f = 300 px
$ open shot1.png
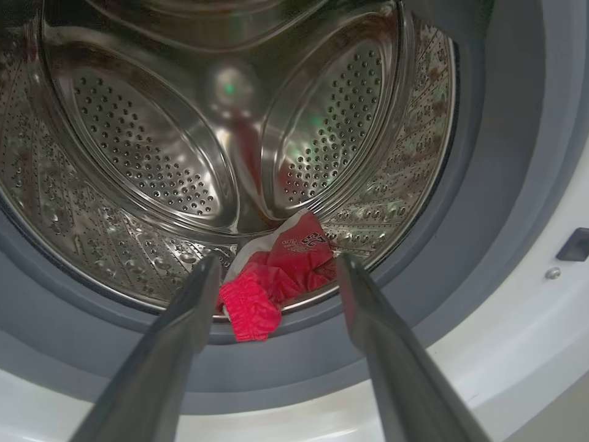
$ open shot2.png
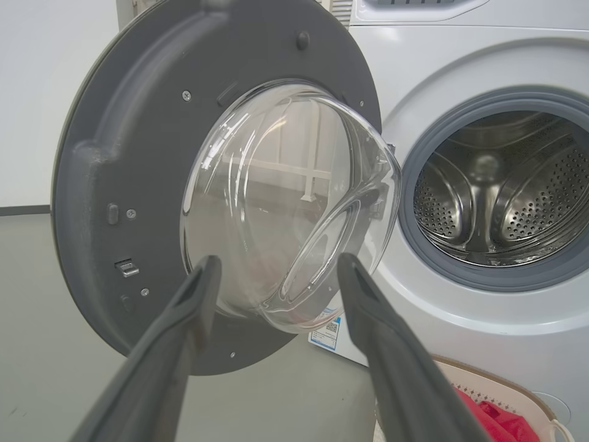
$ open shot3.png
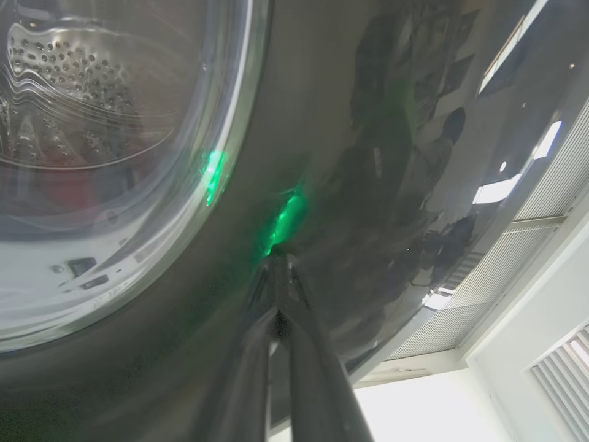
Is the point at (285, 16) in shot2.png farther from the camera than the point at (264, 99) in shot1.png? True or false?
False
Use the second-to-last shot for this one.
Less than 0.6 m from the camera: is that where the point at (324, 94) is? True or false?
True
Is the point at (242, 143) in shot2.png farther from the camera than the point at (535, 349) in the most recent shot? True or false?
False
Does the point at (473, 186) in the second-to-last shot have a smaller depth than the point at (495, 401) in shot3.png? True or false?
True
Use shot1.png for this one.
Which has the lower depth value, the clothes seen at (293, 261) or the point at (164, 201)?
clothes seen at (293, 261)
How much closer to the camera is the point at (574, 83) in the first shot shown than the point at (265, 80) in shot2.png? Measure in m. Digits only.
0.180
